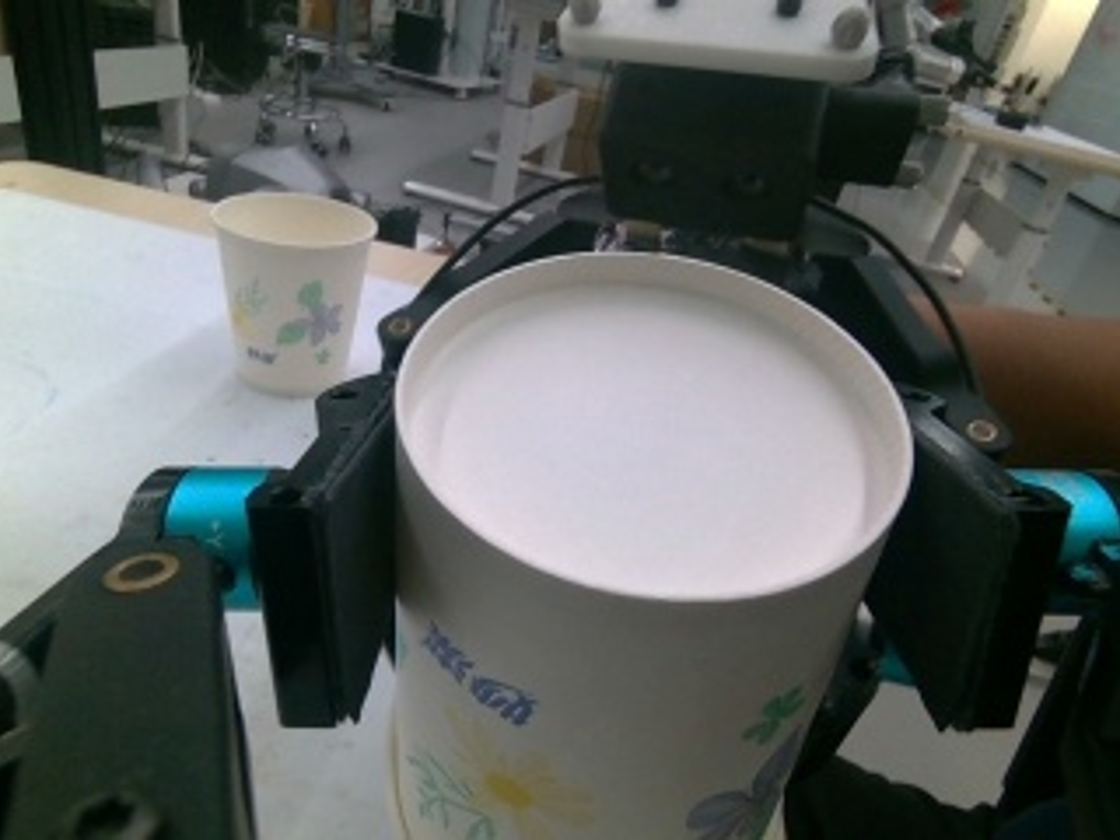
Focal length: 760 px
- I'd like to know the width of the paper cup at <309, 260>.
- 5.7 cm or so.
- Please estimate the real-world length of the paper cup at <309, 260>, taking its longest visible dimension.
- Approximately 9.9 cm.
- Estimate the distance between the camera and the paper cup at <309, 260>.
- Somewhere near 32.9 cm.
